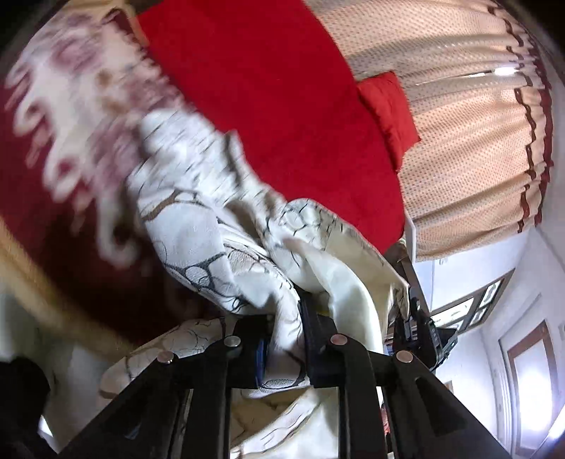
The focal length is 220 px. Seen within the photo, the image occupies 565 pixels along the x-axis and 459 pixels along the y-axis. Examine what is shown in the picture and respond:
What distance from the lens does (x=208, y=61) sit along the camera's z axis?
413 mm

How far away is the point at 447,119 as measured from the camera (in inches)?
30.51

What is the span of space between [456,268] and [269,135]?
2188mm

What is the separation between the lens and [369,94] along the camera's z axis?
0.631 metres

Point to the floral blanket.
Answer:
(67, 117)

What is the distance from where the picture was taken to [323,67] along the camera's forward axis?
54.0 centimetres

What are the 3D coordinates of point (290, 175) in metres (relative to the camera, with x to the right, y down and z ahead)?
(0.030, -0.206, 0.654)

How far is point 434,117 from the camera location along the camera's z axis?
795mm

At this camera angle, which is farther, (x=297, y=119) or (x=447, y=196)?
(x=447, y=196)

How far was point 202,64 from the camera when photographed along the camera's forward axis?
40.9cm

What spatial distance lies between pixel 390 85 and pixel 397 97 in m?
0.064

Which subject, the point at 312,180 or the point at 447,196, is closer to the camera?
the point at 312,180

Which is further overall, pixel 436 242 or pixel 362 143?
pixel 436 242

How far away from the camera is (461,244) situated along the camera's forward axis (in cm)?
126.6

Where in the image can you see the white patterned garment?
(198,226)

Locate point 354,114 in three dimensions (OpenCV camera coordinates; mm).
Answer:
(266, -460, 656)

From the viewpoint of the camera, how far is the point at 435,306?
2.100m

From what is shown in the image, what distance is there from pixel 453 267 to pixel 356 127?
6.183ft

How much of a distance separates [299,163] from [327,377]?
661 mm
